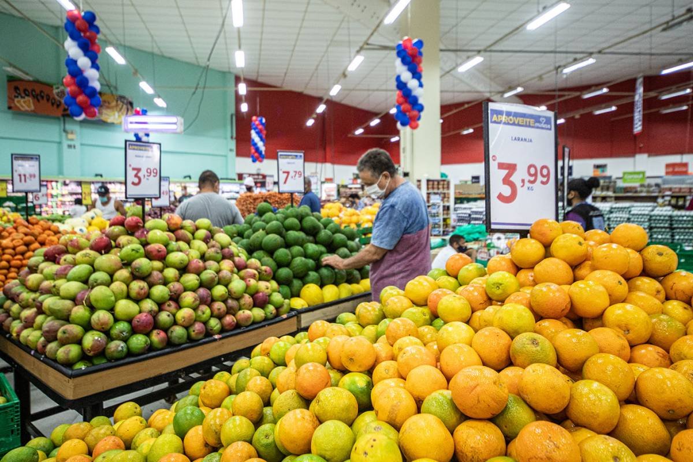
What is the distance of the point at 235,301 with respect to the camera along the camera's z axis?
8.67 ft

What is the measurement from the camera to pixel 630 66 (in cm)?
1634

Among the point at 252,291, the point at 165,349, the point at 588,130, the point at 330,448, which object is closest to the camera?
the point at 330,448

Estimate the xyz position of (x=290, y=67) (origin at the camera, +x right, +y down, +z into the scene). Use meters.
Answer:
(-2.30, -6.70, 16.42)

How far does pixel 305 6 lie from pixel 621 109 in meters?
15.5

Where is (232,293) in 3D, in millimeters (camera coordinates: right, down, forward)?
(-749, 412, 2637)

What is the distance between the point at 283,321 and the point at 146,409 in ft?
4.87

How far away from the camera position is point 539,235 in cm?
162

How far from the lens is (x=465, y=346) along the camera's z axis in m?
1.17

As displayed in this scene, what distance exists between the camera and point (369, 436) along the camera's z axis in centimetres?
94

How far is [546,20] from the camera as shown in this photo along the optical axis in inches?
332

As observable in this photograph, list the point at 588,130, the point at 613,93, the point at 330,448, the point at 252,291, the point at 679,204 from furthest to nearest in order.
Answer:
the point at 588,130 → the point at 613,93 → the point at 679,204 → the point at 252,291 → the point at 330,448

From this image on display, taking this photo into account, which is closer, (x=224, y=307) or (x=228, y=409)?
(x=228, y=409)

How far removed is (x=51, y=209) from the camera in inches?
461

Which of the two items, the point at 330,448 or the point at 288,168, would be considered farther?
the point at 288,168

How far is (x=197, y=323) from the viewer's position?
2395mm

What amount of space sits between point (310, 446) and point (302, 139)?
20461 millimetres

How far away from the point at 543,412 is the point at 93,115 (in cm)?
931

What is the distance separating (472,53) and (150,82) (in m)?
12.1

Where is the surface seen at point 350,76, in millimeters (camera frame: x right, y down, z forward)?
(166, -6824, 17734)

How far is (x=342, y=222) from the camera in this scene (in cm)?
572

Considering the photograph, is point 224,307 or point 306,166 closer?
point 224,307

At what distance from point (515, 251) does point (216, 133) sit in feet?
57.8
